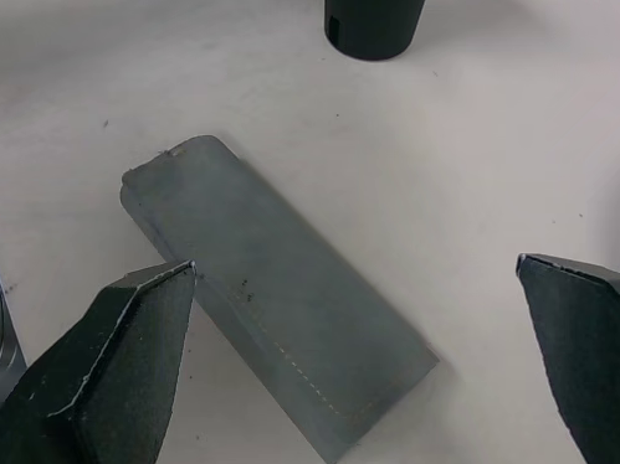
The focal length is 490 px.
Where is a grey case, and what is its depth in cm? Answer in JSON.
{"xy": [327, 346], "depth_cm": 17.9}
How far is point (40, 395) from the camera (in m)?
0.062
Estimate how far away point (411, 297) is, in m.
0.214
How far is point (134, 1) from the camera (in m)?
0.311
